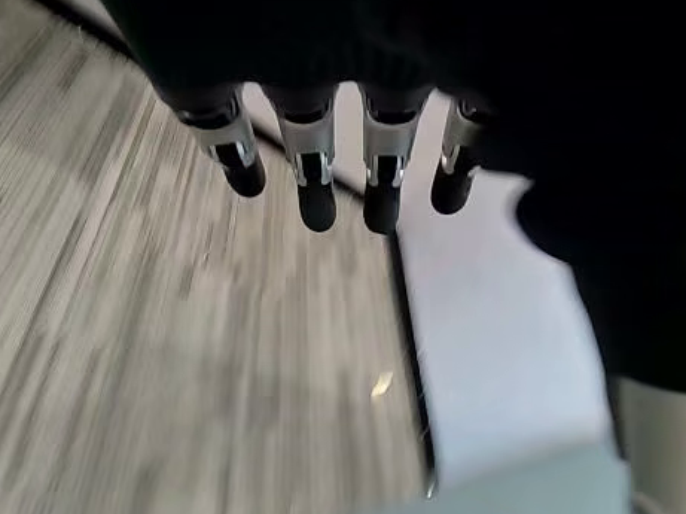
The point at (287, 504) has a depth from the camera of 69.4 cm.
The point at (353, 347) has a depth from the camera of 97.1 cm.
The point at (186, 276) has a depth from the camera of 81.9 cm.
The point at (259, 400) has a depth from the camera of 76.9 cm.
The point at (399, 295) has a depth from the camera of 116.7 cm.
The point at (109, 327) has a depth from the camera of 68.7 cm.
